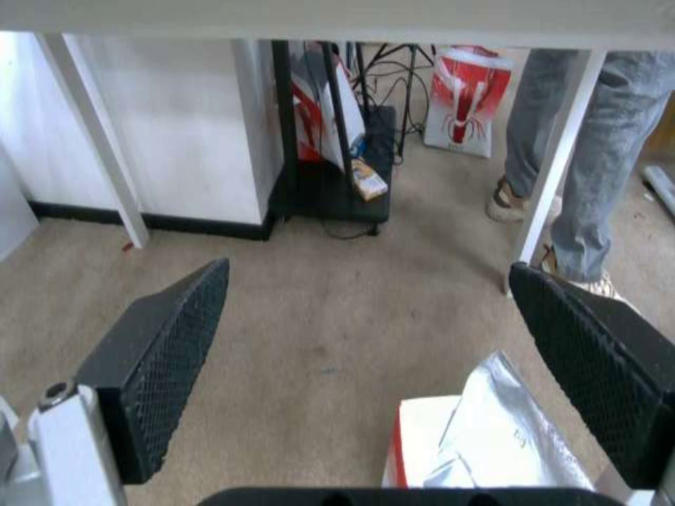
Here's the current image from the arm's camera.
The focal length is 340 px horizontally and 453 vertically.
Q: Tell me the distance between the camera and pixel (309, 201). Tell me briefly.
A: I'd say 1216mm.
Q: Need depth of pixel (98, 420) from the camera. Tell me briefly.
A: Pixel (98, 420) sits about 63mm away.
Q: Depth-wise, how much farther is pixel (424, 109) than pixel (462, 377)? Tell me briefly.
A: My estimate is 892mm.
